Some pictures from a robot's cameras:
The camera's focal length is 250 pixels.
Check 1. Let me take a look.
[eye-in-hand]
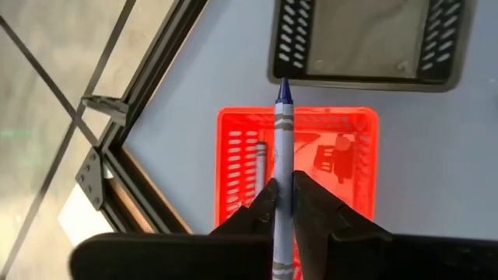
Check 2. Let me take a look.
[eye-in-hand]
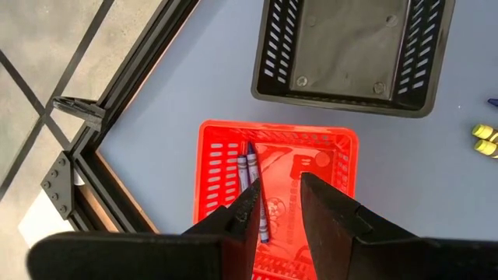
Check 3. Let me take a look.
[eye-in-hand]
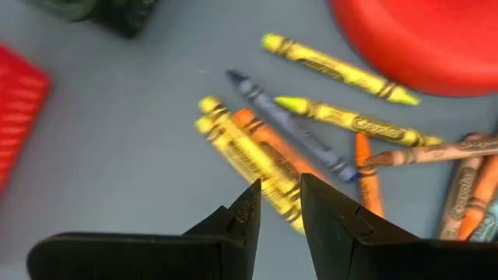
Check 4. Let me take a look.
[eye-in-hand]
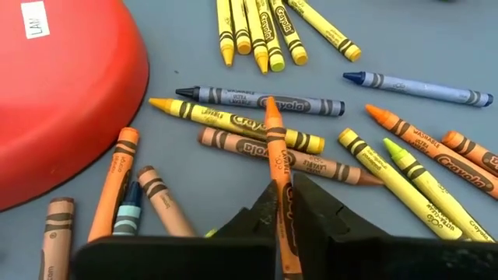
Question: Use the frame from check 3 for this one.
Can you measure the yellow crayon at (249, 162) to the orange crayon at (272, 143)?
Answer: 1.6cm

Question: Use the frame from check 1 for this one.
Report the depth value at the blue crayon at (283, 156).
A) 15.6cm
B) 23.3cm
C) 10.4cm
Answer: C)

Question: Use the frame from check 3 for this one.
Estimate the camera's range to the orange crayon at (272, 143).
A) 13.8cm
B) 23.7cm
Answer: A)

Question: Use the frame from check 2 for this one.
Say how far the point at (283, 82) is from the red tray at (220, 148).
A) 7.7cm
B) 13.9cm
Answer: A)

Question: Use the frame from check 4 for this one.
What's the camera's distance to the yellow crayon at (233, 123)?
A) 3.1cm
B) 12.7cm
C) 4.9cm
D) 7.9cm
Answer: B)

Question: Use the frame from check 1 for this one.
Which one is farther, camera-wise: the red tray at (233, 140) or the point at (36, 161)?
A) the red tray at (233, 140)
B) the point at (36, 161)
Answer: B)

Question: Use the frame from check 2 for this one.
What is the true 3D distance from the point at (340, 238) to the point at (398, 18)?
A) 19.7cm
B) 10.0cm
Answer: A)

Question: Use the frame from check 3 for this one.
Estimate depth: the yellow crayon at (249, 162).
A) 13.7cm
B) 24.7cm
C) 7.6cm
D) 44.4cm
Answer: A)

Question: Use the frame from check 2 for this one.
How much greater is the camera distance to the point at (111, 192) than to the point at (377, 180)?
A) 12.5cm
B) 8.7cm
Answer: B)

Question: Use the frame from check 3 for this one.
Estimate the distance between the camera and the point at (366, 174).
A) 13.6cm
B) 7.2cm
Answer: A)

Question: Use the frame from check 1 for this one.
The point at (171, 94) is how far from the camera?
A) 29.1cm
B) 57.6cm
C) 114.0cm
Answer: A)

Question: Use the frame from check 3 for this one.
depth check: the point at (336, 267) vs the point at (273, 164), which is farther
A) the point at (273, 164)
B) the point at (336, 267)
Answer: A)

